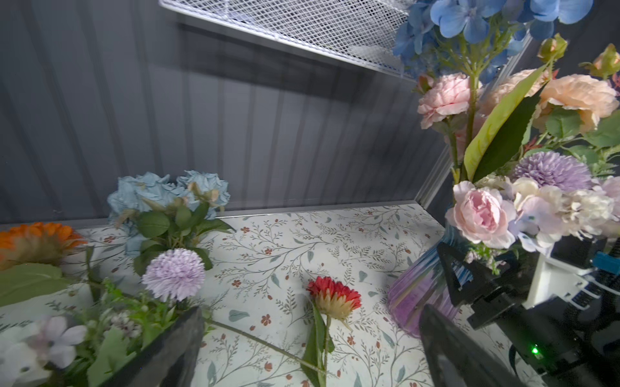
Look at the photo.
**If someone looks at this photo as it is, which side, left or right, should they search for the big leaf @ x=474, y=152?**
right

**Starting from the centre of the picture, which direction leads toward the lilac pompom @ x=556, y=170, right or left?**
right

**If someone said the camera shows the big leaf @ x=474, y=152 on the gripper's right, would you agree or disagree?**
agree

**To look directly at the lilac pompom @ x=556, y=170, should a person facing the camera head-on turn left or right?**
left

